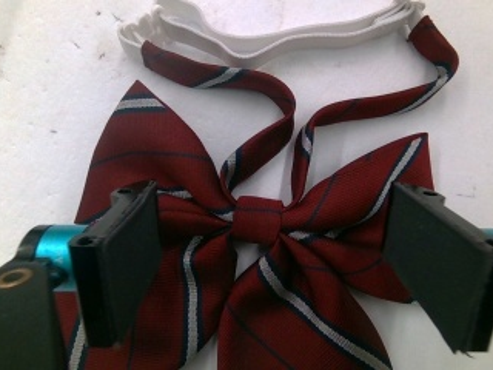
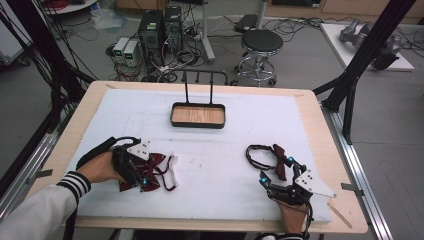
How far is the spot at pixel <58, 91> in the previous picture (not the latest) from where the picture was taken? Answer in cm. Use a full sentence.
The distance between the camera and the spot at pixel <58, 91> in the previous picture (not the latest) comes out to 13.7 cm.
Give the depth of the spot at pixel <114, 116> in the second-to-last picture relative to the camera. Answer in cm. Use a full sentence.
The scene depth at the spot at pixel <114, 116> in the second-to-last picture is 12.0 cm.
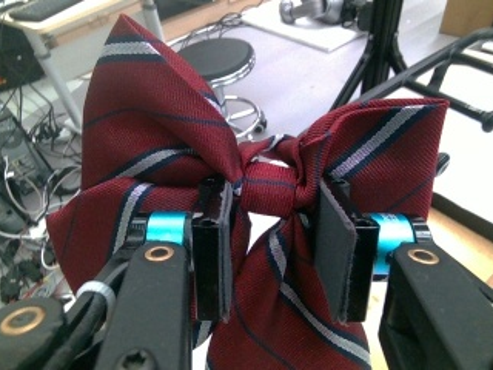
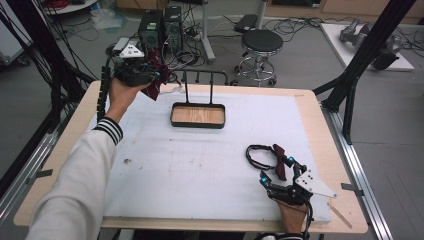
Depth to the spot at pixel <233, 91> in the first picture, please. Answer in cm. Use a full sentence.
Seen from the camera, the spot at pixel <233, 91> in the first picture lies at a depth of 13.4 cm.
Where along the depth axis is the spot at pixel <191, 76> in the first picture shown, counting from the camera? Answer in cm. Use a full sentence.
The range from the camera to the spot at pixel <191, 76> in the first picture shown is 13.0 cm.
